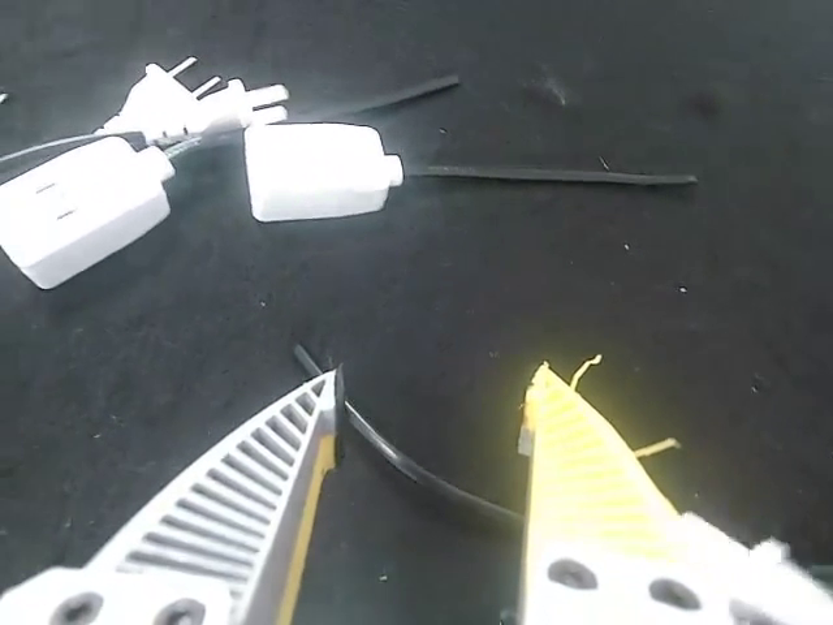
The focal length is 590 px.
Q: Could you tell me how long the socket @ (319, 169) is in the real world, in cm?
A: About 5.8 cm.
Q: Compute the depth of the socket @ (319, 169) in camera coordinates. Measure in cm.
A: About 21.8 cm.
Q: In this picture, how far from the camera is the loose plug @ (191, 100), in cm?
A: About 22.7 cm.
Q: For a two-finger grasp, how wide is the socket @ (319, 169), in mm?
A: About 36 mm.
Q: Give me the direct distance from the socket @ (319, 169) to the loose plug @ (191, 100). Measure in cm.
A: About 5.8 cm.
